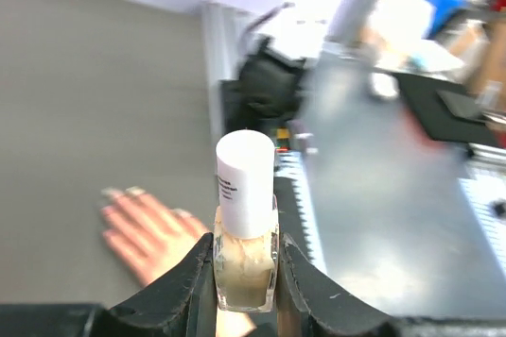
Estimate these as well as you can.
Input: Any idea which is longer in real life, the small nail polish bottle or the white cap at (244, 151)?
A) the white cap
B) the small nail polish bottle
Output: B
Input: What is the camera-frame offset (left/right, up/down, forward/back) of the white cap at (244, 151) relative to the small nail polish bottle at (246, 223)?
Output: Left 0.1 cm, up 1.9 cm, back 1.2 cm
